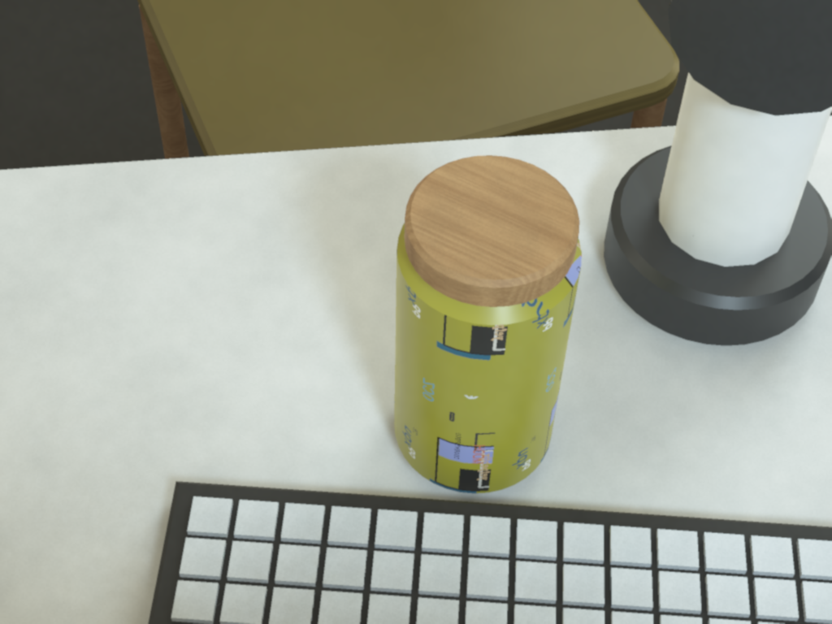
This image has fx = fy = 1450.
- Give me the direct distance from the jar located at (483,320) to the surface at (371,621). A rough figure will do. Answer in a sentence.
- Measured point to point, the jar located at (483,320) and the surface at (371,621) are 132 mm apart.
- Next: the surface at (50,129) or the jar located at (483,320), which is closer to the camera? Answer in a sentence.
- Depth-wise, of the surface at (50,129) and the jar located at (483,320), the nearer is the jar located at (483,320).
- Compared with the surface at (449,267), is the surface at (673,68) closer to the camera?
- no
